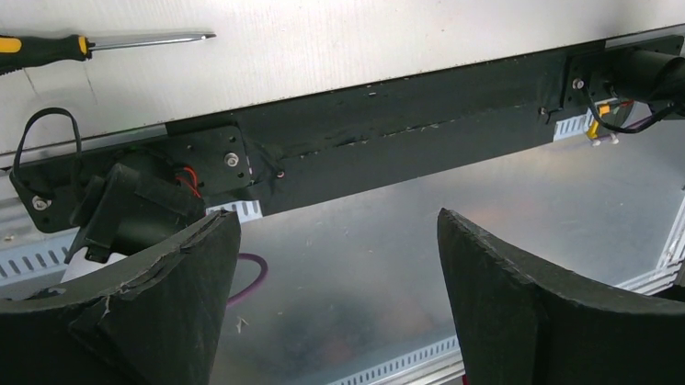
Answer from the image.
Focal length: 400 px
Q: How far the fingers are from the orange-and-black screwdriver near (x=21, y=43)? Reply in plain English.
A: The orange-and-black screwdriver near (x=21, y=43) sits 293 millimetres from the gripper's fingertips.
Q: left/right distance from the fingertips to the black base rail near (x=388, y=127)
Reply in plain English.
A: The left/right gap between the gripper fingers and the black base rail near (x=388, y=127) measures 52 millimetres to the right.
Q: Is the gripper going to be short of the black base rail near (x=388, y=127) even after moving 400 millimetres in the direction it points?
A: No.
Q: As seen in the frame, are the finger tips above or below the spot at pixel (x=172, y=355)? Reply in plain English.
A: The finger tips appear above the spot at pixel (x=172, y=355) in the frame.
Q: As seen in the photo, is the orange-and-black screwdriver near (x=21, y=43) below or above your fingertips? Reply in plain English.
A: In the photo, the orange-and-black screwdriver near (x=21, y=43) is above the fingertips.
